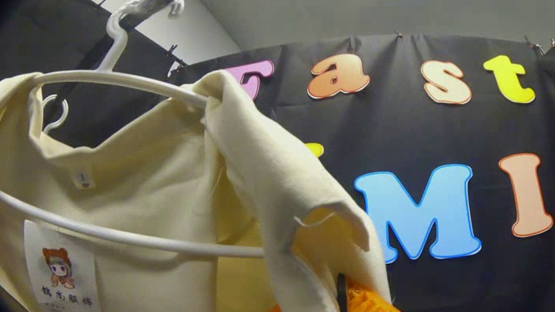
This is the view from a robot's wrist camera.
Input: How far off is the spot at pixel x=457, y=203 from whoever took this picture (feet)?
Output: ~1.8 feet
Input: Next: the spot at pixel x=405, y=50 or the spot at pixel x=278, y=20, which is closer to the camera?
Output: the spot at pixel x=405, y=50
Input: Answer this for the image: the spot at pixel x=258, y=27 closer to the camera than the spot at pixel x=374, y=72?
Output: no
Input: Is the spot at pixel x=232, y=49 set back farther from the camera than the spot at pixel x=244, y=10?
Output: yes
